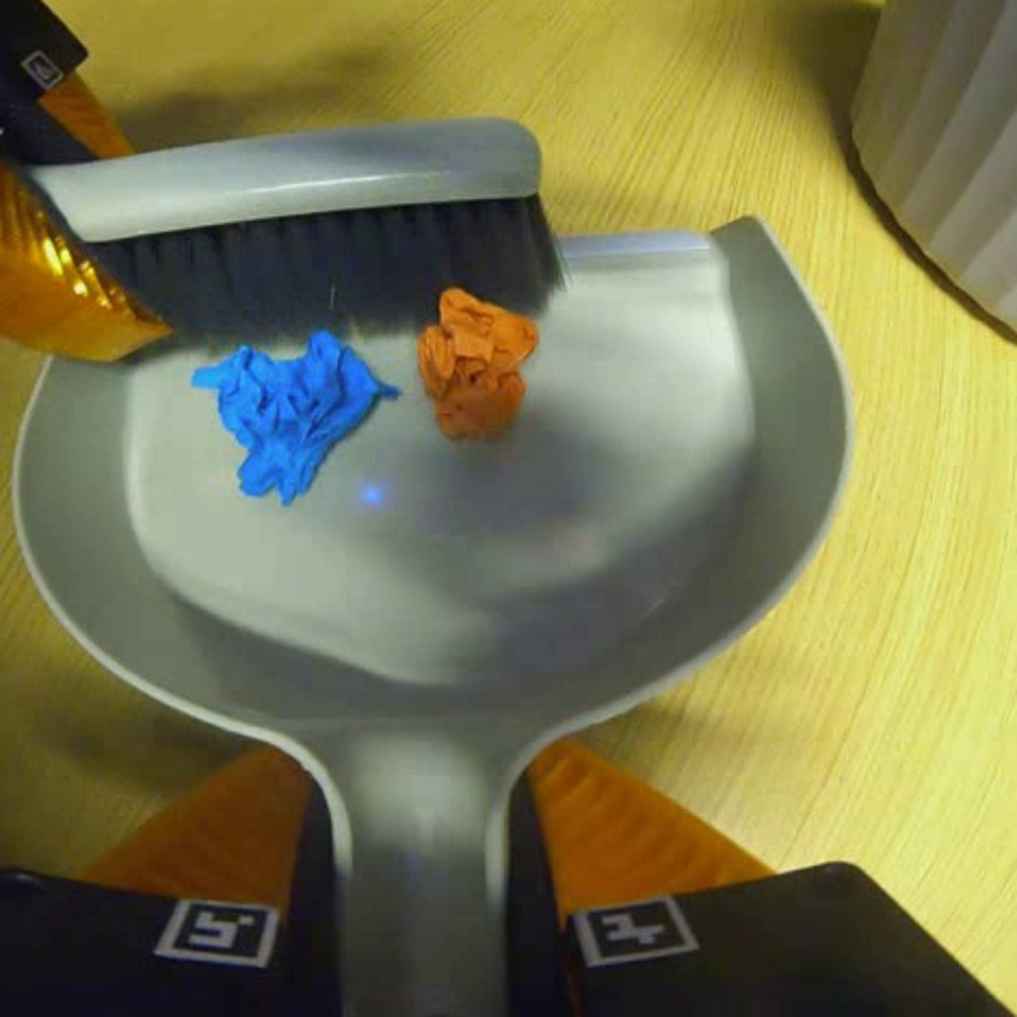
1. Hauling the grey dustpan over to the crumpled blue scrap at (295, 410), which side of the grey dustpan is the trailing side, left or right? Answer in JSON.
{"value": "right"}
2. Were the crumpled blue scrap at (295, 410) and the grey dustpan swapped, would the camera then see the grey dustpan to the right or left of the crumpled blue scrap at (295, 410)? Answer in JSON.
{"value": "left"}
